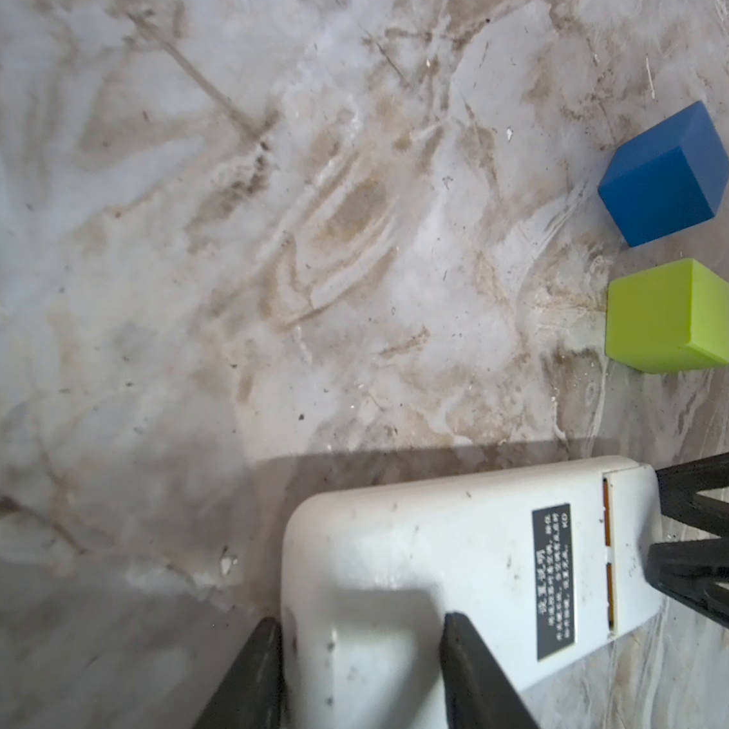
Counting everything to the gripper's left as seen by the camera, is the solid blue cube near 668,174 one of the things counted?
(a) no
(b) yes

a

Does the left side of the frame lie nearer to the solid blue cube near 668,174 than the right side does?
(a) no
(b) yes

a

